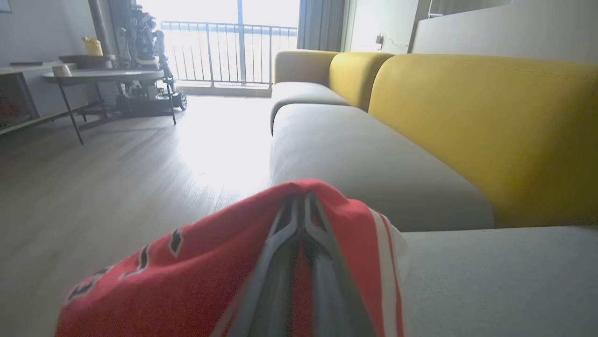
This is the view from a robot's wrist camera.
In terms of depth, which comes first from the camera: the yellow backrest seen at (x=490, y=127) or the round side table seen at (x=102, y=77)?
The yellow backrest.
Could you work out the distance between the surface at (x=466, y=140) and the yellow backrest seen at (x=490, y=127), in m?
0.082 m.
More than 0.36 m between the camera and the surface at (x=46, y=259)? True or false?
True.
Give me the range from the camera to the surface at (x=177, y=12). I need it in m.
3.041 m.
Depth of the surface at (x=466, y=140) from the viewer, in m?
0.711 m.
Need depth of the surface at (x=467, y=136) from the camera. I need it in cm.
70.8 cm.
